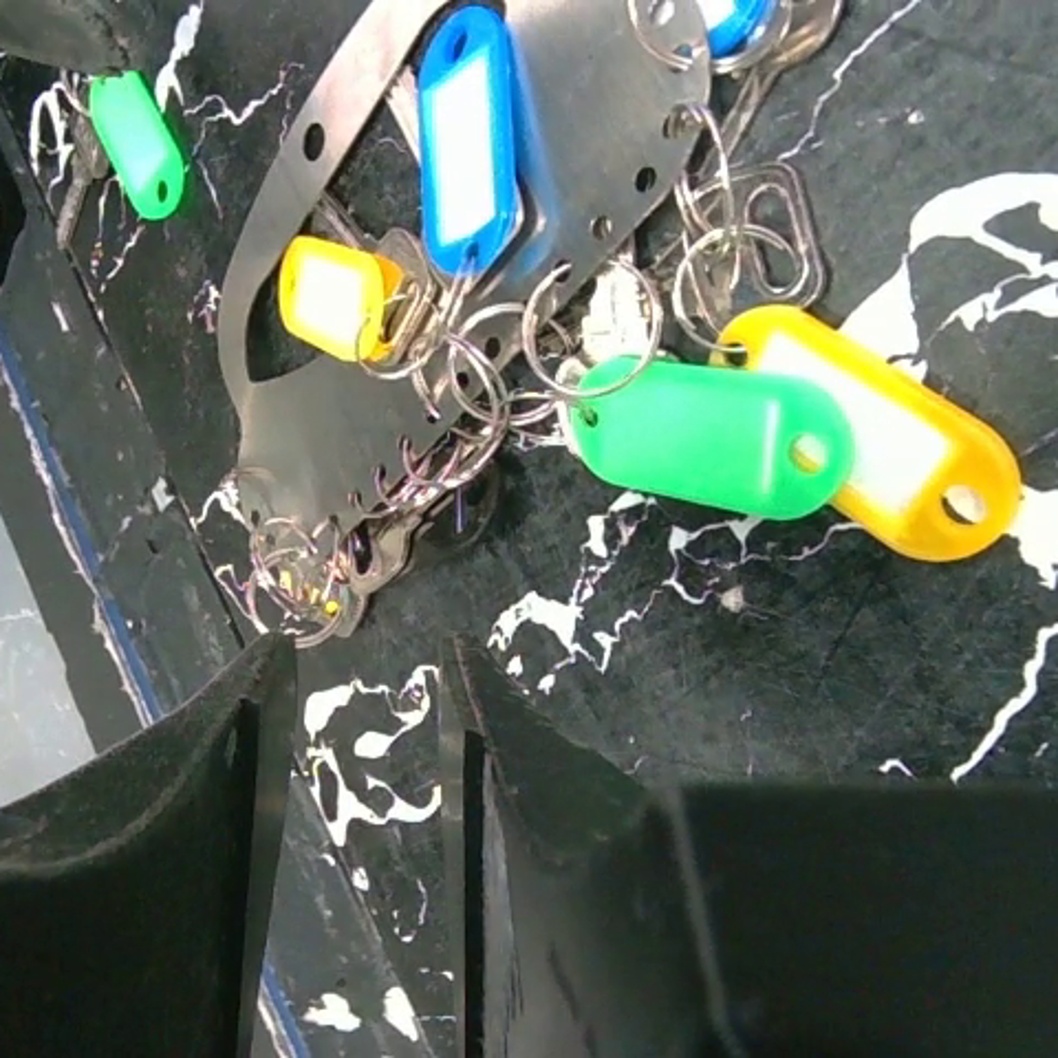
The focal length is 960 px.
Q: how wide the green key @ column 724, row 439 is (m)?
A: 0.022 metres
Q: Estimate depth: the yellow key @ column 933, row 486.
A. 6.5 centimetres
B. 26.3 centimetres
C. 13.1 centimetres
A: C
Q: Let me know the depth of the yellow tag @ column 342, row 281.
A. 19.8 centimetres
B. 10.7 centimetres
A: A
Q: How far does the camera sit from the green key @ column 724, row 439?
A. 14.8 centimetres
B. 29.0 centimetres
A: A
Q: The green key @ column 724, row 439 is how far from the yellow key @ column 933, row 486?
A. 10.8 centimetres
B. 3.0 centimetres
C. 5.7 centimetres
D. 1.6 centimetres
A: B
